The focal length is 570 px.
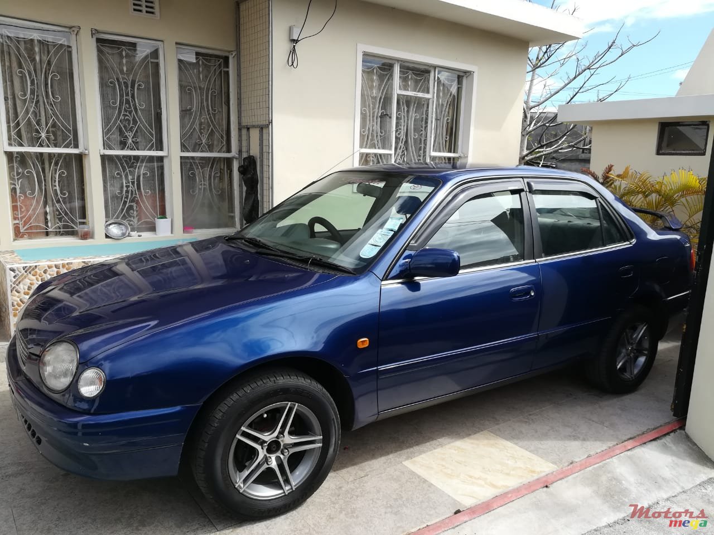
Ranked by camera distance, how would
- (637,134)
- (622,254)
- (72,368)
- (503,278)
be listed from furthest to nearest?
(637,134) > (622,254) > (503,278) > (72,368)

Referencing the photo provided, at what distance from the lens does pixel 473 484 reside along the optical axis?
324 centimetres

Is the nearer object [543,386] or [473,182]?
[473,182]

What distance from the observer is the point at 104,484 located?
3.14 m

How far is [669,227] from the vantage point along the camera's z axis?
4.96 metres

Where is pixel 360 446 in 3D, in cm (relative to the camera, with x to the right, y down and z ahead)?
(2, 114, 363)

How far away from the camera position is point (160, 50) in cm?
657

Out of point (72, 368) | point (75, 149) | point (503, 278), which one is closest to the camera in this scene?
point (72, 368)

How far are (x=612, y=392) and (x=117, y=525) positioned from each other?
3.60 meters

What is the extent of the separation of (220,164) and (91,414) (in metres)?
5.27

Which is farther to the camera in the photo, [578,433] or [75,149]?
[75,149]

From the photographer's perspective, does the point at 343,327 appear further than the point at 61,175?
No

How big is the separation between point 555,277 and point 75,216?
5.20m

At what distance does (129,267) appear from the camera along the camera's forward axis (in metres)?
3.50

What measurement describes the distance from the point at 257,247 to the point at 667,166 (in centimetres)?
719

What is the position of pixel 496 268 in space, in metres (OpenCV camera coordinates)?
(0.87, 0.01, 3.55)

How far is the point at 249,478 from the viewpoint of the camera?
2.76 meters

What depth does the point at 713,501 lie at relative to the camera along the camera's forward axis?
325 centimetres

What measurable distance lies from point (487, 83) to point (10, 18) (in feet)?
20.5

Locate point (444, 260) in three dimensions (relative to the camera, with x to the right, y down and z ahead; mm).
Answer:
(466, -37, 3053)

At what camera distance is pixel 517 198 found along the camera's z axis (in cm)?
383

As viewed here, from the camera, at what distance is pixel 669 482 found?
3398 mm

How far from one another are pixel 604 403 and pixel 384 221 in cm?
241
